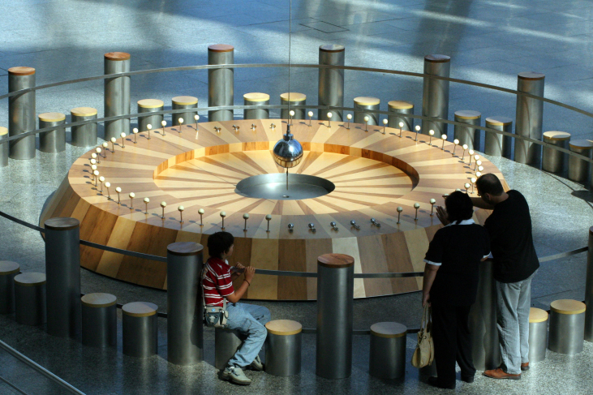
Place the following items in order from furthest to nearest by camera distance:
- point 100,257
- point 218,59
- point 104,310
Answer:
point 218,59, point 100,257, point 104,310

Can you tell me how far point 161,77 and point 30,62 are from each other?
3.73 m

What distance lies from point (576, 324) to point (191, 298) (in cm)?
422

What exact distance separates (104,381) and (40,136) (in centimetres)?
867

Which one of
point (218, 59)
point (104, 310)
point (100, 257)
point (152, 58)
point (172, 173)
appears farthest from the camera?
point (152, 58)

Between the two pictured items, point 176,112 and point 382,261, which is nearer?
point 382,261

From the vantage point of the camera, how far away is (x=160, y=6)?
3206 cm

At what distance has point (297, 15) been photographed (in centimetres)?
3122

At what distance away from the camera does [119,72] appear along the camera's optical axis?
18172 mm

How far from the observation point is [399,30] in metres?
29.1

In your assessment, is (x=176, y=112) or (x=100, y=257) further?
(x=176, y=112)

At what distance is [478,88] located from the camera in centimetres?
2303

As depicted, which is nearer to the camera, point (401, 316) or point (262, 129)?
point (401, 316)

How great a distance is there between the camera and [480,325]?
388 inches

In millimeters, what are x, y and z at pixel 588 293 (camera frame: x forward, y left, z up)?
(10422, -3240, -1062)

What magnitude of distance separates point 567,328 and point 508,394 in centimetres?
128

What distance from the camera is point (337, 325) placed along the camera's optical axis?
9555mm

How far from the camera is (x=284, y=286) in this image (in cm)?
1170

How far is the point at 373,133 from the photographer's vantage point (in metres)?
16.2

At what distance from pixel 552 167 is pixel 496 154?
4.12 ft

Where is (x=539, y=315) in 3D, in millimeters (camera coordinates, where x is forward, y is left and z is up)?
(10172, -2635, -1282)

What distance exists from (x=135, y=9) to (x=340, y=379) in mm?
23883

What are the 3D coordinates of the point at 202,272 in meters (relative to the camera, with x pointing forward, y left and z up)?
(9.58, 0.96, -0.76)
